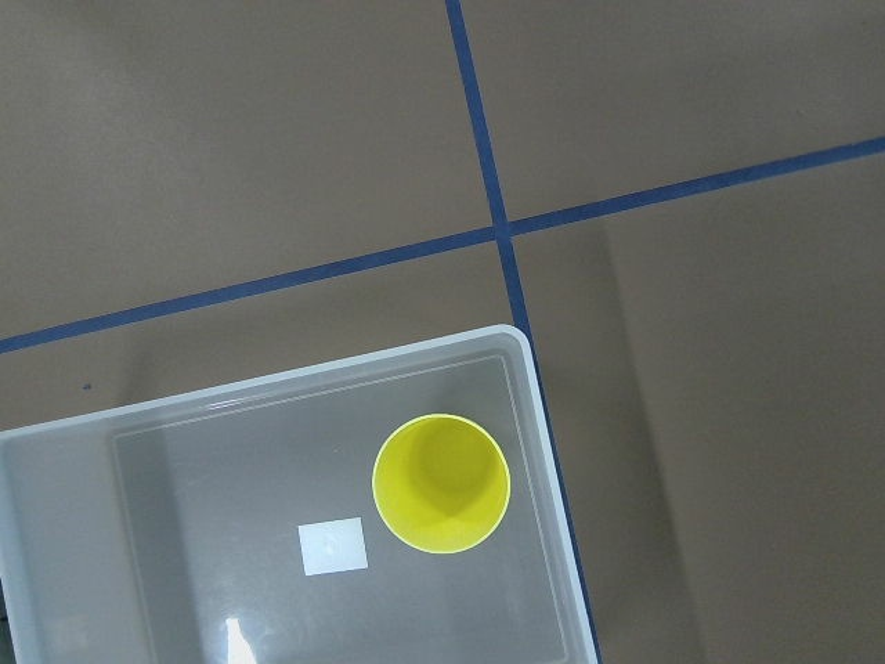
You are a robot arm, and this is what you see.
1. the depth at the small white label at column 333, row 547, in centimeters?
approximately 44.4 centimeters
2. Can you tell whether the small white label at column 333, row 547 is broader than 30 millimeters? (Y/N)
Y
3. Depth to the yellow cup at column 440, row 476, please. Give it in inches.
approximately 17.1 inches
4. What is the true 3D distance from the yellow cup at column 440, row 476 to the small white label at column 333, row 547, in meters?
approximately 0.090 meters
